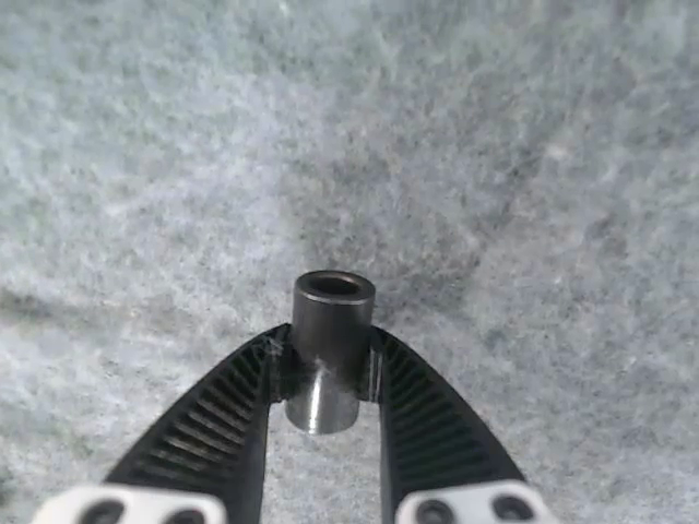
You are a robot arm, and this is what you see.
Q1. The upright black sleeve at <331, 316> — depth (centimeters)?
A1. Looks like 10.7 cm.

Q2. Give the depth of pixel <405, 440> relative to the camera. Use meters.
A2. It's about 0.091 m away.

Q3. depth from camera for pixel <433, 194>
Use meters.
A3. I'd estimate 0.120 m.

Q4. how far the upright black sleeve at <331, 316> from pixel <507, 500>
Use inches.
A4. About 1.9 in, straight-line.

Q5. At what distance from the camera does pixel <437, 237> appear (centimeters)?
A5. Close to 12.4 cm.

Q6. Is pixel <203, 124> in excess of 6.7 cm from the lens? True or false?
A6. True

